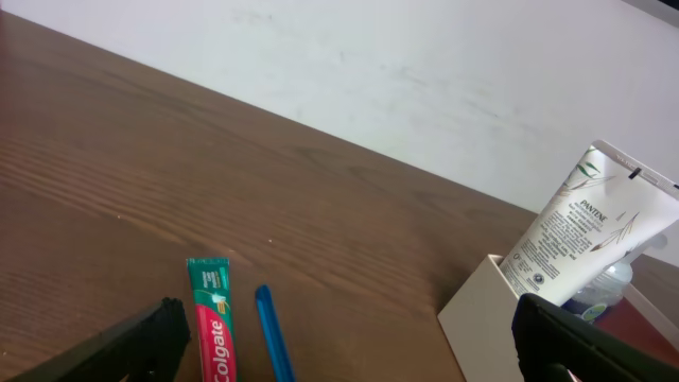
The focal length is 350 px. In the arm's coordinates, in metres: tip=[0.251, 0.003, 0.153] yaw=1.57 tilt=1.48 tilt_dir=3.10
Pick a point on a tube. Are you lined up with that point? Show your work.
Tube: at (578, 236)
Going straight down, the gripper lands: below the image
Gap right in the image ~ 0.200 m
Gap up in the image ~ 0.140 m
Image right, in the arm's axes = (cos(yaw), sin(yaw)) = (cos(1.57), sin(1.57)) = (0.001, 1.000)
Image up, in the arm's axes = (-sin(yaw), cos(yaw)) = (-1.000, 0.001)
Move = gap right * image right + gap up * image up = 0.200 * (0.001, 1.000) + 0.140 * (-1.000, 0.001) = (-0.140, 0.200) m
New position = tip + move = (0.251, 0.003) + (-0.140, 0.200) = (0.111, 0.203) m
Length of the move = sqrt((-0.140)**2 + 0.200**2) = 0.244 m
Lined up (within 0.02 m)? 0.244 >= 0.02, so no
